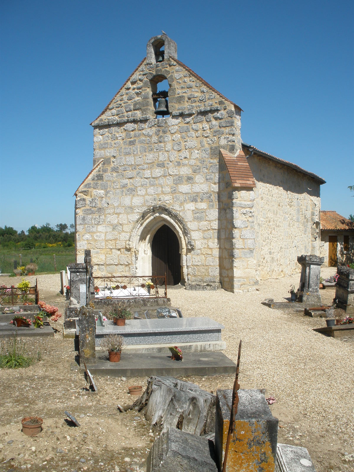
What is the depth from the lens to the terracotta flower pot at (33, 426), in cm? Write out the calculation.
Edges: (21, 421), (43, 421)
Actual size across the view ≈ 19.4 cm
Apparent size = 43 - 21 = 22 px
Focal length ≈ 400 px
Distance = focal length × actual size / apparent size = 400 × 19.4 / 22 = 352.7 cm
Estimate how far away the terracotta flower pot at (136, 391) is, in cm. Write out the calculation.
Edges: (128, 389), (142, 389)
Actual size across the view ≈ 16.0 cm
Apparent size = 142 - 128 = 14 px
Distance = focal length × actual size / apparent size = 400 × 16.0 / 14 = 457.1 cm
